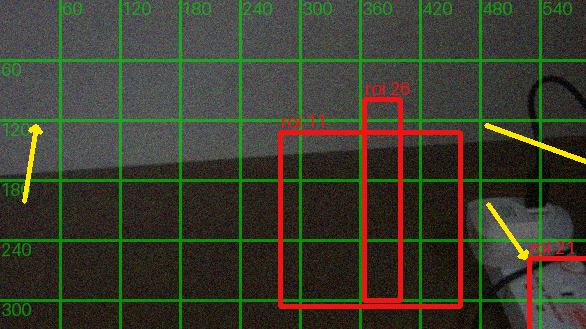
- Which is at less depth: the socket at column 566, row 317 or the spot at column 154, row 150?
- the socket at column 566, row 317
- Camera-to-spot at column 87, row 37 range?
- 58.8cm
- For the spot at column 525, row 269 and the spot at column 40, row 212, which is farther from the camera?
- the spot at column 40, row 212
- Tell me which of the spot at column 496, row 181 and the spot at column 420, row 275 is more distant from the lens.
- the spot at column 496, row 181
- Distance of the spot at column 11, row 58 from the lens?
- 60.1cm
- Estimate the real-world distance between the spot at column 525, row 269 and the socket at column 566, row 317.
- 4.7cm
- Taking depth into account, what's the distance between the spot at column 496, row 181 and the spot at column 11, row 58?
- 55.2cm
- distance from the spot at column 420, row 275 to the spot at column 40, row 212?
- 40.6cm
